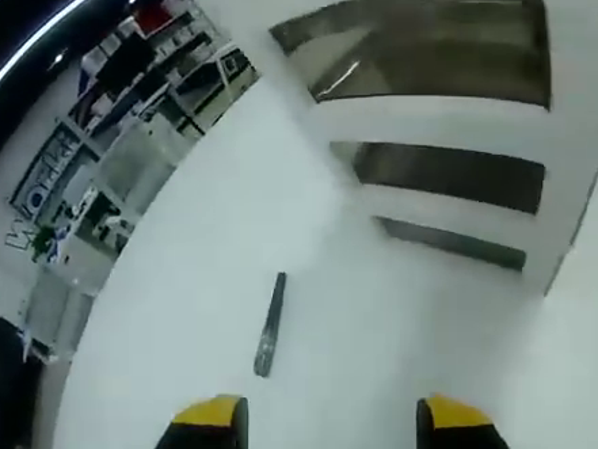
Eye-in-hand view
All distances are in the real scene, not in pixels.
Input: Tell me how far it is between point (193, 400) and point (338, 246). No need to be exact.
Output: 24 centimeters
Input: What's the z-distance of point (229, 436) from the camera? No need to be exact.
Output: 7 centimeters
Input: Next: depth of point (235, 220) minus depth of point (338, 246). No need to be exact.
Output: 12 centimeters
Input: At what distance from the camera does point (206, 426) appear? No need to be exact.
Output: 8 centimeters
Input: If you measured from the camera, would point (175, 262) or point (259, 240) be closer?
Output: Point (259, 240)
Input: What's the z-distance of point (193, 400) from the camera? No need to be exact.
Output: 26 centimeters
